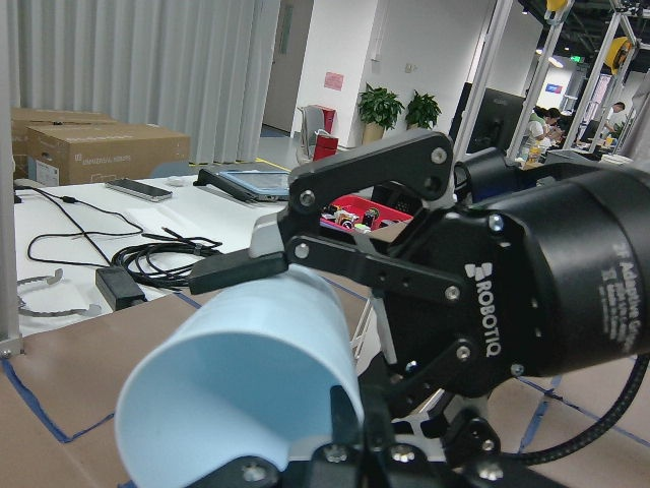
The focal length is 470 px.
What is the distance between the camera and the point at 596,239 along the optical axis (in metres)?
0.164

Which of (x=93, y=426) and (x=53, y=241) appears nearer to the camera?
(x=93, y=426)

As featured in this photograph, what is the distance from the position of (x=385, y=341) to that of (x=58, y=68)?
3.760m

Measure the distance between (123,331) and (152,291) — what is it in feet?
0.792

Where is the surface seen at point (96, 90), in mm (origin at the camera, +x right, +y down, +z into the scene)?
(-1690, -1135, 3448)

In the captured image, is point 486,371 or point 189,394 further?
point 486,371

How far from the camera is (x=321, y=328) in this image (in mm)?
153

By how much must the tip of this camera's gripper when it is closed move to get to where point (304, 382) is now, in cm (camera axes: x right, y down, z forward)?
(-2.2, -0.1, 3.3)

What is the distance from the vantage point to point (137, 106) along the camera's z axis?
3.702 m

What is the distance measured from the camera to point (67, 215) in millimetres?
1033

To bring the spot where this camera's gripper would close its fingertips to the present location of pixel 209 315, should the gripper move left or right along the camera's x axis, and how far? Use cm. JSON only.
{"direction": "left", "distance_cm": 4.9}

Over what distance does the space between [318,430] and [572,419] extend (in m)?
0.542

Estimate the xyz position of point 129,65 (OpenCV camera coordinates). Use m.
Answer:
(-1.493, -1.360, 3.548)

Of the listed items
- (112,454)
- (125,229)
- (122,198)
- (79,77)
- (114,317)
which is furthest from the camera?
(79,77)

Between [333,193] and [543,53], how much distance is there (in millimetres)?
1811

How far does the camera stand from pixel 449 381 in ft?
0.635

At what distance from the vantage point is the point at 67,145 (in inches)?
100.28

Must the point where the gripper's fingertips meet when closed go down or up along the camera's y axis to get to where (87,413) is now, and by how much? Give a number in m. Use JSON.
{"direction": "down", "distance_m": 0.101}

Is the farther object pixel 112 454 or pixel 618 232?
pixel 112 454

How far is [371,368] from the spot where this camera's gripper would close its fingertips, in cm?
5.2

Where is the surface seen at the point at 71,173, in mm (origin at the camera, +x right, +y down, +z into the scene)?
(-1413, -401, 2597)

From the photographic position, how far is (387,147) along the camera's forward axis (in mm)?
167

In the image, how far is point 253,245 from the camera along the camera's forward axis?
0.176m

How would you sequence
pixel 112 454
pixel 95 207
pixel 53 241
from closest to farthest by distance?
pixel 112 454, pixel 53 241, pixel 95 207

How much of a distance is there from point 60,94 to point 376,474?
383.7cm

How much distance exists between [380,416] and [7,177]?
1.402ft

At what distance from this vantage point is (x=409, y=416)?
0.220 metres
